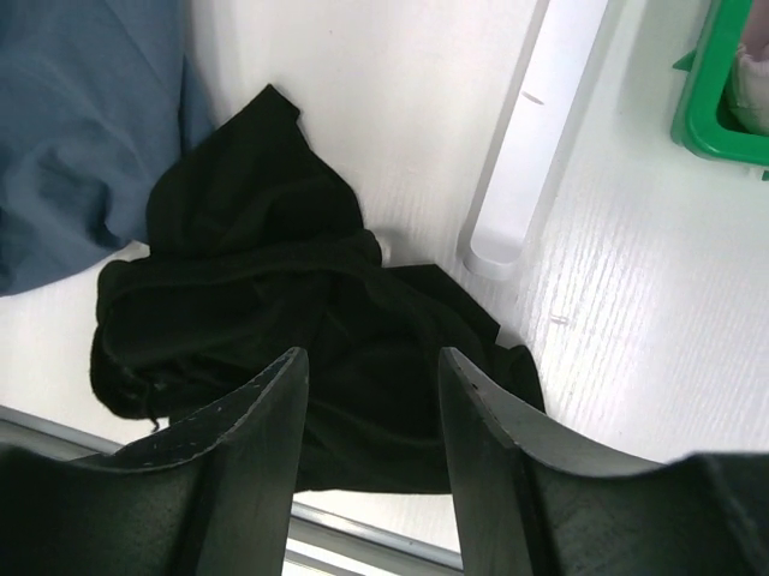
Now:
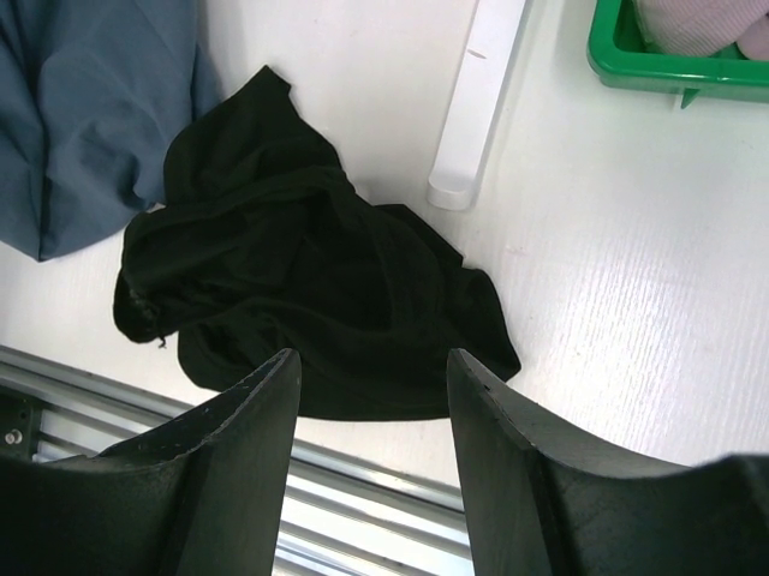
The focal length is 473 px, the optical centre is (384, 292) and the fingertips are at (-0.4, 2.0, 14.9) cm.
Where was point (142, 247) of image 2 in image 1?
[123, 308]
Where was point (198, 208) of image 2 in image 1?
[195, 269]
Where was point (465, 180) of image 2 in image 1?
[512, 248]
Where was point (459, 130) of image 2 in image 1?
[508, 187]
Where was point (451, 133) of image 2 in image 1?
[498, 190]
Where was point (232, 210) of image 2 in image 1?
[239, 280]
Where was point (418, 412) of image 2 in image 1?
[442, 488]
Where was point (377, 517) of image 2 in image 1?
out of view
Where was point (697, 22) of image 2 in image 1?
out of view
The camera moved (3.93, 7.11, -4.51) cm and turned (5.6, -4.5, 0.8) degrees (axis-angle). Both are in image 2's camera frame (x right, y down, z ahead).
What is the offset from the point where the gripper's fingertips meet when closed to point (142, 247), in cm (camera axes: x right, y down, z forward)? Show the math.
Same point in image 1: (123, 308)
Lens distortion: small
Corrected for the turn = (123, 308) rotated by (-5.6, 4.5, -0.8) degrees = (168, 356)
Disparity in y = 356 − 247 = 109 px
Pixels from centre = 356 − 292 = 64 px
Depth = (focal length × move down − pixels from centre × move ahead) ÷ disparity = (473 × 7.11 − 64 × (-4.51)) ÷ 109 = (3363.03 − (-288.64)) ÷ 109 = 3651.67 ÷ 109 = 33.5 cm
Right of the camera ≈ -17.3 cm
Down from the camera ≈ -3.2 cm
From the fingertips = (right, down, depth) − fingertips = (-17.3, -3.2, 33.5) − (-0.4, 2.0, 14.9) = (-16.9, -5.2, 18.6) cm
Is that point where the fingertips would close? no
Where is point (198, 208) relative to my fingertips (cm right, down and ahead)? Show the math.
Same point in image 1: (195, 269)
Lens distortion: small
Corrected for the turn = (195, 269) rotated by (-5.6, 4.5, -0.8) degrees = (237, 318)
Disparity in y = 318 − 208 = 110 px
Pixels from centre = 318 − 292 = 26 px
Depth = (focal length × move down − pixels from centre × move ahead) ÷ disparity = (473 × 7.11 − 26 × (-4.51)) ÷ 110 = (3363.03 − (-117.26)) ÷ 110 = 3480.29 ÷ 110 = 31.6 cm
Right of the camera = (x − centre x) × depth ÷ focal length = (198 − 384) × 31.6 ÷ 473 = -12.4 cm
Down from the camera = (y − centre y) × depth ÷ focal length = (208 − 292) × 31.6 ÷ 473 = -5.6 cm
From the fingertips = (right, down, depth) − fingertips = (-12.4, -5.6, 31.6) − (-0.4, 2.0, 14.9) = (-12.0, -7.6, 16.7) cm
Is that point where the fingertips would close? no
